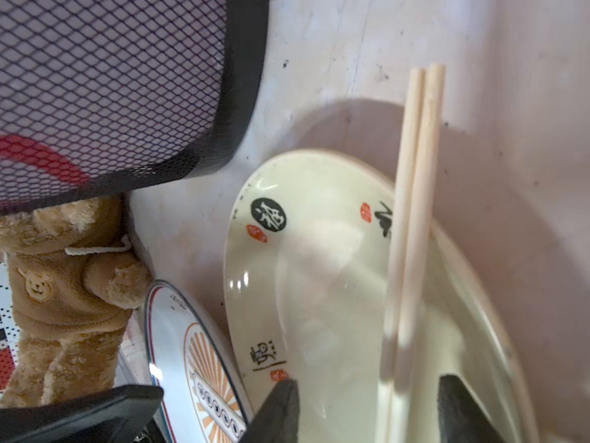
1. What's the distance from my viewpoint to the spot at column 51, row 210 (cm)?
36.1
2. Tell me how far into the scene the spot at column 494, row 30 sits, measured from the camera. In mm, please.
77
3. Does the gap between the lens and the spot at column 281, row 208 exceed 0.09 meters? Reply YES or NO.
YES
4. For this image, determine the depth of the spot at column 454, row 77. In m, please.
0.088
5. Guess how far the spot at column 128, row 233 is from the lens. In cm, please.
42.4
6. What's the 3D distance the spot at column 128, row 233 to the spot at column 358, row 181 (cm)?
37.3
